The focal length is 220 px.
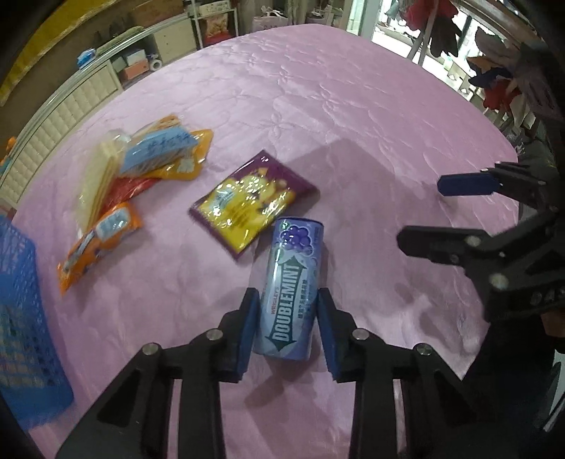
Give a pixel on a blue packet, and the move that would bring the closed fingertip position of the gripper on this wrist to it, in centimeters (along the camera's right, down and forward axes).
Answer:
[159, 150], offset (-9.1, -9.7, -0.2)

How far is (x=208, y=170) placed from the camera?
0.150 meters

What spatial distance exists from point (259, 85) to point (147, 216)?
0.586 ft

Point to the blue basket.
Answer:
(21,318)

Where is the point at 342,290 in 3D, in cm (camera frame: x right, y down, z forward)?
(3.2, 3.0, 11.9)

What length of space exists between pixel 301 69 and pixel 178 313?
11.33 inches

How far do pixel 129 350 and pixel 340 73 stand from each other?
35.2 cm

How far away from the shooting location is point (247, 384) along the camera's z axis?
0.098 m

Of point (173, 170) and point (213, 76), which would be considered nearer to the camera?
point (173, 170)

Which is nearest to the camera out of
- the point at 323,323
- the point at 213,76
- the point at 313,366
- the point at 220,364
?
the point at 220,364

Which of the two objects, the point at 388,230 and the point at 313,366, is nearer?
the point at 313,366

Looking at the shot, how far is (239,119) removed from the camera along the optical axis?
17.2cm

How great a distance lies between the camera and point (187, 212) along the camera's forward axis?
13.6 cm

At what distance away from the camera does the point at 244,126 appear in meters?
0.168

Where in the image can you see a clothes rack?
(494, 71)

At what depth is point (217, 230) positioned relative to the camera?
11.9 centimetres

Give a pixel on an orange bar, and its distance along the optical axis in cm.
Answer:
(99, 240), 11.2 cm

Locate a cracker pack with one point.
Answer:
(97, 177)

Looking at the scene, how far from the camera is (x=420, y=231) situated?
0.086 metres

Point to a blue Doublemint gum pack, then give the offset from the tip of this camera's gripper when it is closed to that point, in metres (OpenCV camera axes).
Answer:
[291, 286], offset (0.003, -0.014, -0.042)

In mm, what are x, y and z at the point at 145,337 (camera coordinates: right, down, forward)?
(-88, 63, 104)

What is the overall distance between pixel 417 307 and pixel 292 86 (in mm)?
237

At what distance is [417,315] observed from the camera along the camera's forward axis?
111 millimetres
